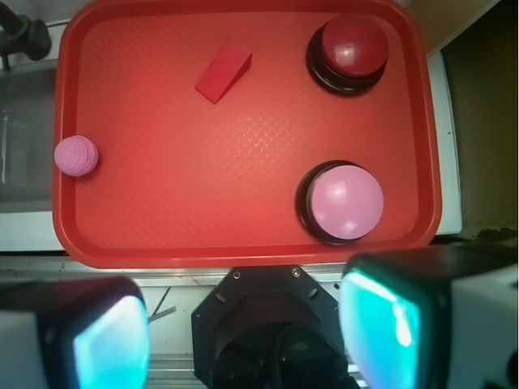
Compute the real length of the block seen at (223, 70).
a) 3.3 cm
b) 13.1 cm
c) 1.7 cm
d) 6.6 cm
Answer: d
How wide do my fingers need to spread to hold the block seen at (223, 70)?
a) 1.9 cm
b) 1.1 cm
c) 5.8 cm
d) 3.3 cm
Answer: d
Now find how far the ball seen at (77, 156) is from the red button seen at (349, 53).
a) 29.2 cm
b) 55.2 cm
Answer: a
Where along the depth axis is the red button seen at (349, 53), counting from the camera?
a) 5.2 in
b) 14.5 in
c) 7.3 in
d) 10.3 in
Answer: d
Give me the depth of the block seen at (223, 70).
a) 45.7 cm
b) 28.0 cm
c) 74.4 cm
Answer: b
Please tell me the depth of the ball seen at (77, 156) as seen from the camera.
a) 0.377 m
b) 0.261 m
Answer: b
